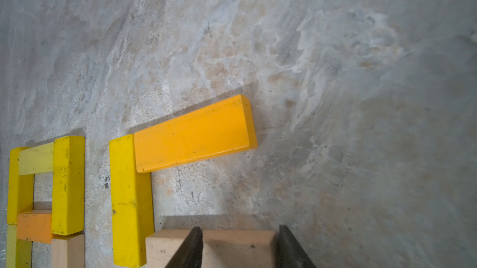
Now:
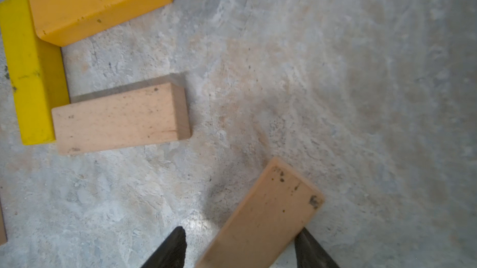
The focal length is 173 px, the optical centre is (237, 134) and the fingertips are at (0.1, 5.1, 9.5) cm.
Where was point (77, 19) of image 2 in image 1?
[172, 164]
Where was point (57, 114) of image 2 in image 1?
[150, 245]
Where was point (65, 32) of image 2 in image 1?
[159, 169]
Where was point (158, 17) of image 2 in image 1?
[241, 158]
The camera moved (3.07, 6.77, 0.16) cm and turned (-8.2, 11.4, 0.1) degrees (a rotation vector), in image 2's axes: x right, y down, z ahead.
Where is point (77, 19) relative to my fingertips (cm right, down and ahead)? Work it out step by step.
Same point in image 1: (172, 164)
Lens distortion: small
Without the rotation = (172, 164) rotated by (8.2, -11.4, -0.1) degrees = (130, 141)
Parallax in y = 141 − 19 = 122 px
Pixels from centre = 141 − 134 = 7 px
Depth = (focal length × move down − pixels from centre × move ahead) / parallax = (173 × 6.77 − 7 × 0.16) / 122 = (1171.21 − 1.12) / 122 = 1170.09 / 122 = 9.6 cm
Right of the camera ≈ -8.9 cm
Down from the camera ≈ -6.0 cm
From the fingertips = (right, down, depth) − fingertips = (-8.9, -6.0, 9.6) − (0.1, 5.1, 9.5) = (-9.0, -11.1, 0.1) cm
Between the fingers? no
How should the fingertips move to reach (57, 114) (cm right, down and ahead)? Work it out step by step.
Same point in image 1: (150, 245)
Lens distortion: small
Without the rotation = (150, 245) rotated by (8.2, -11.4, -0.1) degrees = (111, 224)
Parallax in y = 224 − 114 = 110 px
Pixels from centre = 224 − 134 = 90 px
Depth = (focal length × move down − pixels from centre × move ahead) / parallax = (173 × 6.77 − 90 × 0.16) / 110 = (1171.21 − 14.4) / 110 = 1156.81 / 110 = 10.5 cm
Right of the camera = (x − centre x) × depth / focal length = (57 − 237) × 10.5 / 173 = -10.9 cm
Down from the camera = (y − centre y) × depth / focal length = (114 − 134) × 10.5 / 173 = -1.2 cm
From the fingertips = (right, down, depth) − fingertips = (-10.9, -1.2, 10.5) − (0.1, 5.1, 9.5) = (-11.0, -6.3, 1.0) cm
Between the fingers? no
